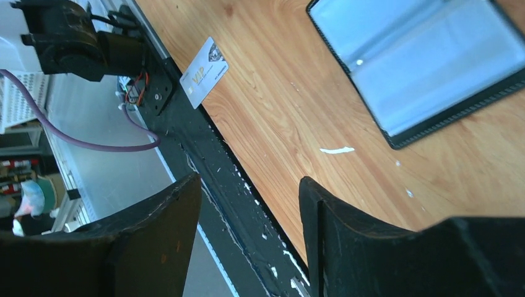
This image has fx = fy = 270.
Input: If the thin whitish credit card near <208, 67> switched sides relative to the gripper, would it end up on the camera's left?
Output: No
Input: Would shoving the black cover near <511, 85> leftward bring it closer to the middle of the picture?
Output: Yes
